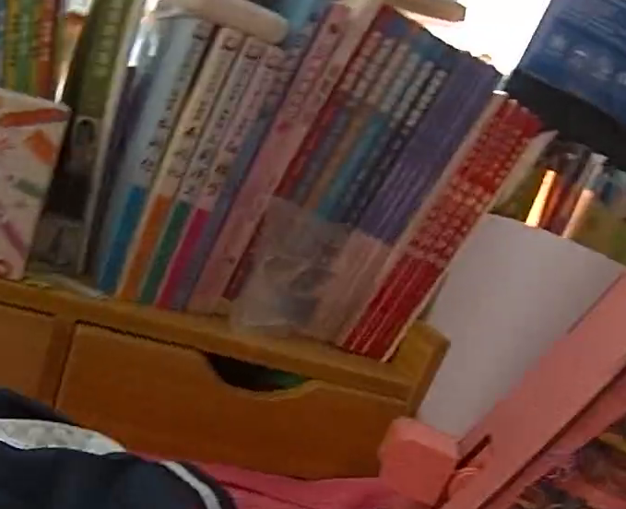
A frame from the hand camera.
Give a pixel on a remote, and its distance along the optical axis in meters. remote not found
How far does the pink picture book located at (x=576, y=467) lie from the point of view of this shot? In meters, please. 0.303
